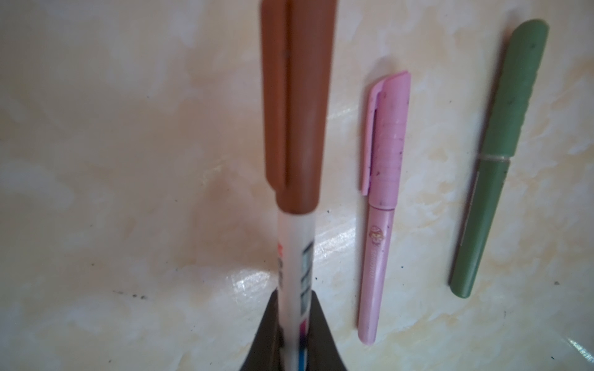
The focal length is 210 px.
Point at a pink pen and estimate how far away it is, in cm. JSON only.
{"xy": [390, 91], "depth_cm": 9.0}
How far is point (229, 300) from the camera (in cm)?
10.9
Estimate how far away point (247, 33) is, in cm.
8.4
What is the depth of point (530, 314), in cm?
15.6
